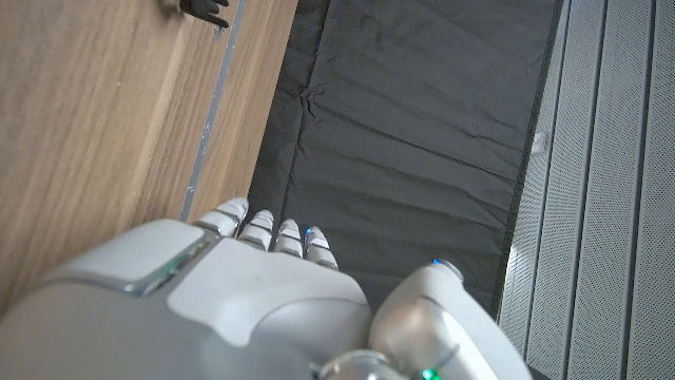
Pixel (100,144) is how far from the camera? approximately 13 centimetres
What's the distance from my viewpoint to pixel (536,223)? approximately 144 centimetres
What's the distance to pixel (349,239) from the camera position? approximately 65 centimetres
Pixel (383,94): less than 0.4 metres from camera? no
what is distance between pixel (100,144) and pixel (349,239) approximately 57 centimetres
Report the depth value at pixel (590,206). approximately 121 centimetres
